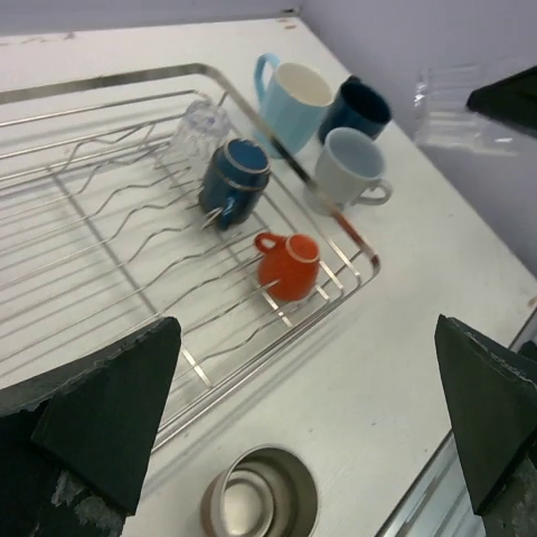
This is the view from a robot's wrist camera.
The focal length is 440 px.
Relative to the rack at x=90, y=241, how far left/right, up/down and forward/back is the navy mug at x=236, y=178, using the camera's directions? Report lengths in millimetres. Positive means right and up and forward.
148, 64, 4
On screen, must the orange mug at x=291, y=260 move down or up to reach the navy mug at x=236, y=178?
up
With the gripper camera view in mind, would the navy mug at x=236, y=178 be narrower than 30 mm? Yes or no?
No.
